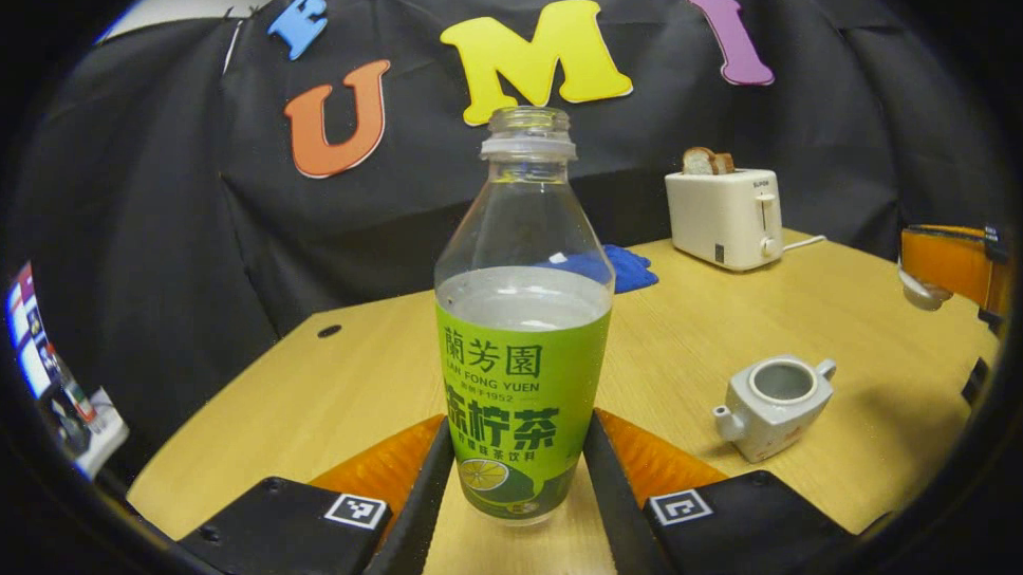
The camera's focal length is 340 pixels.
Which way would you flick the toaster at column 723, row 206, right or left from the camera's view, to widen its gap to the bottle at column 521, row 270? right
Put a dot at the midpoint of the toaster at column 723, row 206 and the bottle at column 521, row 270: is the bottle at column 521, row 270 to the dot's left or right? left
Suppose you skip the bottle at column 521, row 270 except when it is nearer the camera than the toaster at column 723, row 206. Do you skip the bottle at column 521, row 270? no
